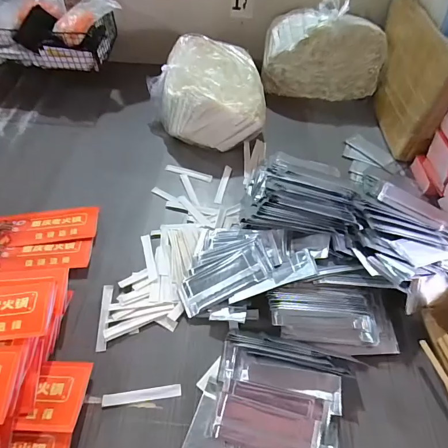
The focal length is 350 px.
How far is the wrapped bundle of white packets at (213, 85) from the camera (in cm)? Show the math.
Endpoints: (148, 92), (264, 92)
Real size ≈ 23.3 cm
Apparent size = 264 − 148 = 116 px
Depth = focal length × real size ÷ apparent size = 350 × 23.3 ÷ 116 = 70.3 cm
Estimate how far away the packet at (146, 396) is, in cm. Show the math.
Endpoints: (101, 402), (181, 390)
Real size ≈ 9.8 cm
Apparent size = √((181 − 101)² + (402 − 390)²) = 81 px
Depth = focal length × real size ÷ apparent size = 350 × 9.8 ÷ 81 = 42.3 cm
